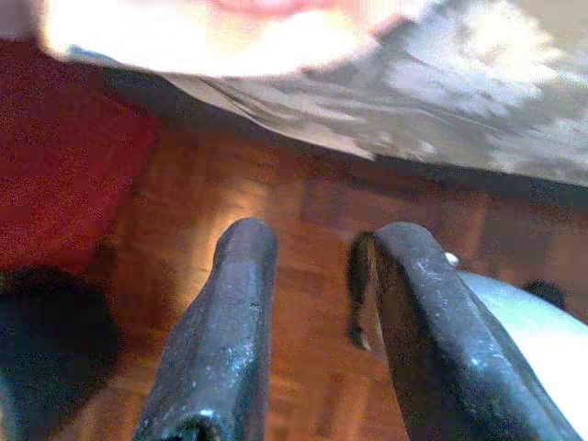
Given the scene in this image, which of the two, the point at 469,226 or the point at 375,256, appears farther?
the point at 469,226

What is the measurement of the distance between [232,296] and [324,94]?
0.320m

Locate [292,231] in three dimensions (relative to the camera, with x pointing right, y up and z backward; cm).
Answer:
(-0.3, -2.0, -64.4)

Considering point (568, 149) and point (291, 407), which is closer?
point (568, 149)

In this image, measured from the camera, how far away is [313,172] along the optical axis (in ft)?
2.101

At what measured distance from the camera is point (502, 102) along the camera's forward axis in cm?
29.5

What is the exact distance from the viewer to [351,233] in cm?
65.0

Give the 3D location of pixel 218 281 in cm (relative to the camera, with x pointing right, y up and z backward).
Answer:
(-1.4, -1.2, -6.9)

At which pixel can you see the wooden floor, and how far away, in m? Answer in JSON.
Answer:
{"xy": [294, 267], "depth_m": 0.648}

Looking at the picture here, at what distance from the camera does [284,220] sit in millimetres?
645

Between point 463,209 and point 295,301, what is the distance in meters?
0.339

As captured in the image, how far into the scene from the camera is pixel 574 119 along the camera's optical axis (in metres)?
0.298

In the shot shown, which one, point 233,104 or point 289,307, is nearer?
point 233,104

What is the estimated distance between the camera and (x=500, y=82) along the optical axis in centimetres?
27.6

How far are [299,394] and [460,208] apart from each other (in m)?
0.438

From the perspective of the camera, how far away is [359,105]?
1.176 feet

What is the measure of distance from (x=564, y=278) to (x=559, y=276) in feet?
0.038

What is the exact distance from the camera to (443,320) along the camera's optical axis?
6.1 centimetres
